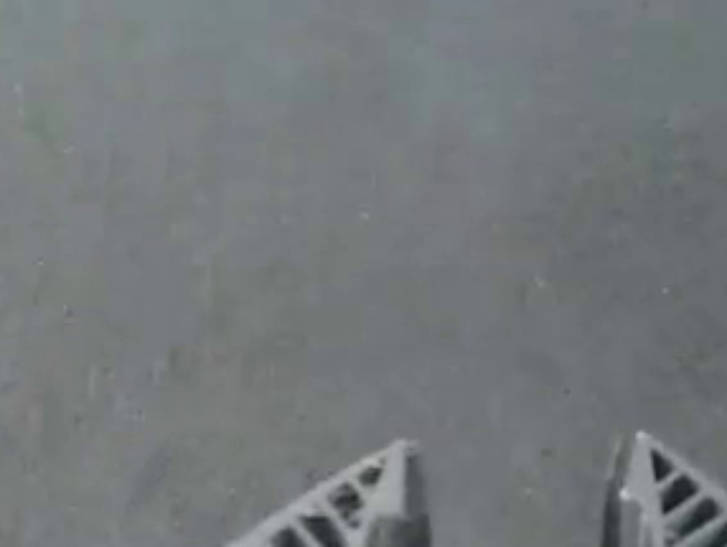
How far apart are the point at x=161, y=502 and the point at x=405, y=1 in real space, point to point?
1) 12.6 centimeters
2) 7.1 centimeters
1
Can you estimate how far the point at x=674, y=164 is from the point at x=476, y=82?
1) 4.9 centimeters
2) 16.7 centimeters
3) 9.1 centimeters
1
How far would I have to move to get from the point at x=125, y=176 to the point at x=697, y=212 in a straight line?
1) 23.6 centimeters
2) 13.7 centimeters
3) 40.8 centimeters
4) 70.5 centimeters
2
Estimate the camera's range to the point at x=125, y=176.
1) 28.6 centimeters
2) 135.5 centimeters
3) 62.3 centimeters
1
